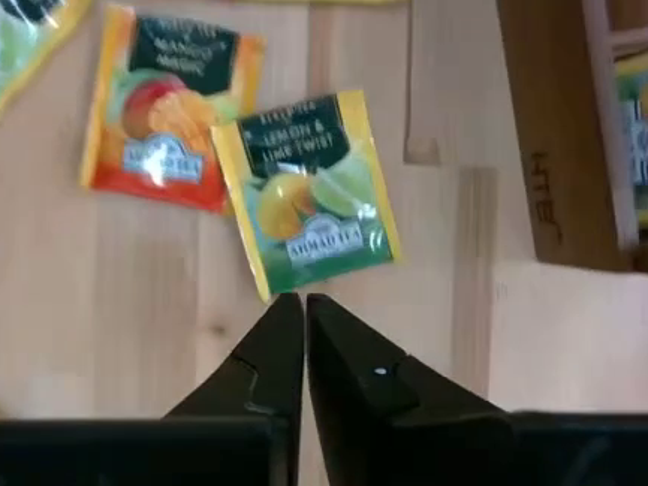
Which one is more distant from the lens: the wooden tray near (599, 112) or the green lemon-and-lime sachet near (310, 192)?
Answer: green lemon-and-lime sachet
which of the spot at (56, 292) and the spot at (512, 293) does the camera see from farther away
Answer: spot at (512, 293)
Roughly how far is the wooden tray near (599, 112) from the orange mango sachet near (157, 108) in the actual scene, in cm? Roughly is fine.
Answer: 16
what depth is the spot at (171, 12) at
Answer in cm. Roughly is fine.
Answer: 20
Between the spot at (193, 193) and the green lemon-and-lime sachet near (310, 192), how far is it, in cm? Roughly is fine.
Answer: 5
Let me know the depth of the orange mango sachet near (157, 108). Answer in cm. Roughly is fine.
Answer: 19
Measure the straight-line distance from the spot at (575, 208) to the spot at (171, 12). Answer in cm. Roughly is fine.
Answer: 18
